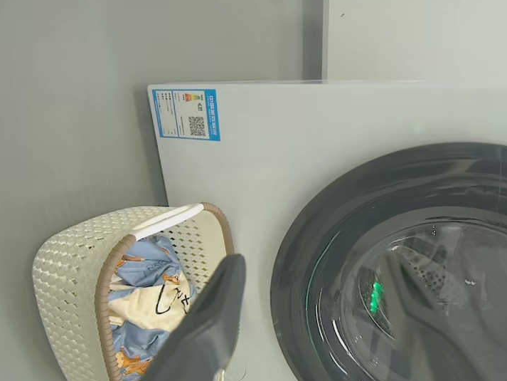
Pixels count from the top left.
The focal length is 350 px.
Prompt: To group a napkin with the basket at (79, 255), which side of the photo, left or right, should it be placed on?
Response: left

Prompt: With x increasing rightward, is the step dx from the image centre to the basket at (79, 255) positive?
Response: no

